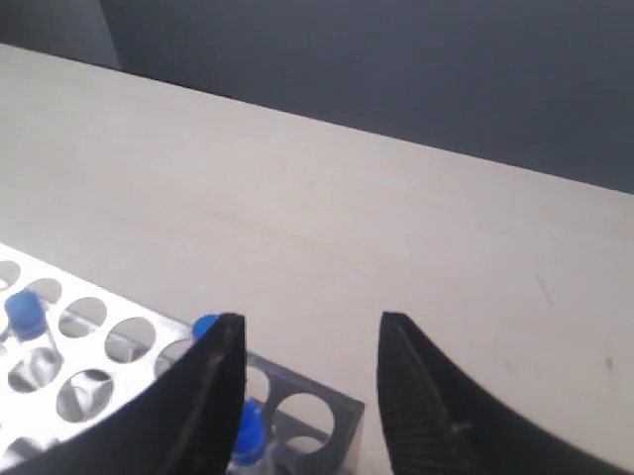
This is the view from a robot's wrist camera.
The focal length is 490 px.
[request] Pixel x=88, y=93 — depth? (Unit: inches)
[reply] 21.5 inches
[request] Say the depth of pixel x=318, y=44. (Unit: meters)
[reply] 0.777 meters
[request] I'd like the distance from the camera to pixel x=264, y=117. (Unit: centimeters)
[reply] 50.5 centimeters
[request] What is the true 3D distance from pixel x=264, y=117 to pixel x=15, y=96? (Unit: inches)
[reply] 11.0 inches
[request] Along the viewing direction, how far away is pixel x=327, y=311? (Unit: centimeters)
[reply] 31.7 centimeters
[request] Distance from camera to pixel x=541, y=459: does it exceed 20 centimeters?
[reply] no
